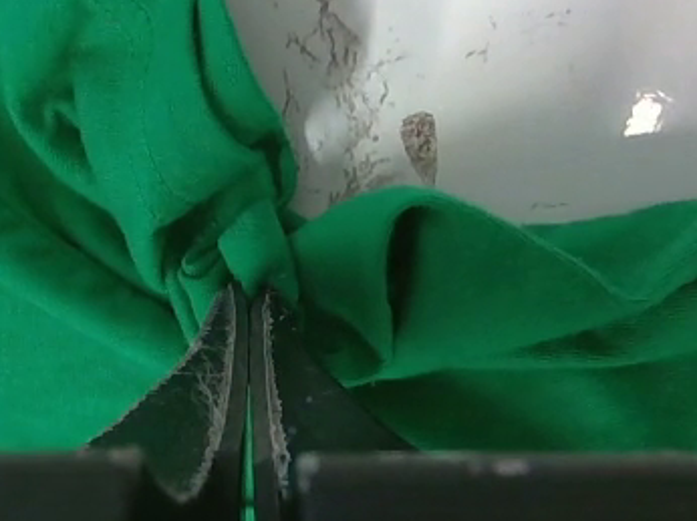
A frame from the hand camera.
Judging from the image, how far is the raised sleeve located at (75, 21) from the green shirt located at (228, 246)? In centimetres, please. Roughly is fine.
About 5 centimetres
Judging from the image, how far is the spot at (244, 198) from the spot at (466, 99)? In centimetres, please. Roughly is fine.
About 5 centimetres
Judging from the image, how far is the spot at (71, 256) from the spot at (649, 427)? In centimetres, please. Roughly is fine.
About 13 centimetres
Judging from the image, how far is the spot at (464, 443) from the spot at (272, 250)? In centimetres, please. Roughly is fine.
About 6 centimetres
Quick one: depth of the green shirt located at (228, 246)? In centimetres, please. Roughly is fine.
About 15 centimetres
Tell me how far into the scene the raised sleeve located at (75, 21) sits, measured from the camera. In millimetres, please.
About 148 millimetres
